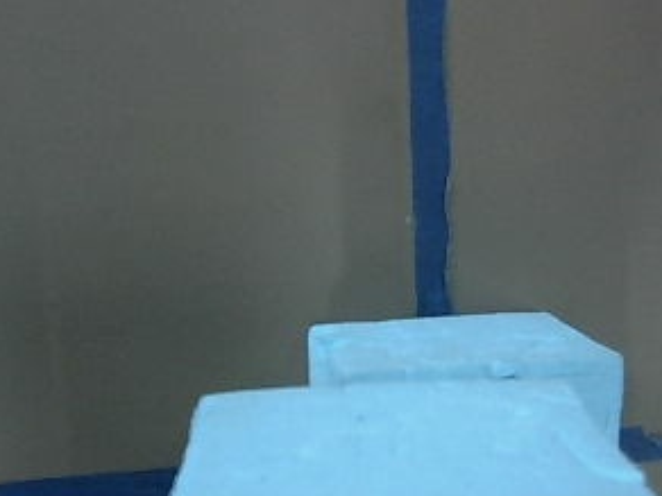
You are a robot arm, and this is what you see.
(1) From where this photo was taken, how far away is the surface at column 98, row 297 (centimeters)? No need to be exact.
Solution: 26 cm
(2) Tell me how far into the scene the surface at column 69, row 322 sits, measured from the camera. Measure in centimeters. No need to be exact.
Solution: 26 cm
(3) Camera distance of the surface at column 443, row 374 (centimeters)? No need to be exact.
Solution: 23 cm
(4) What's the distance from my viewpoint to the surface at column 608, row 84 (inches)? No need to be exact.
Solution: 10 in
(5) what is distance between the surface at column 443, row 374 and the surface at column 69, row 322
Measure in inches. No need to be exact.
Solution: 4 in
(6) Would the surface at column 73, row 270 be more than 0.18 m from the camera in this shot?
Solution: yep
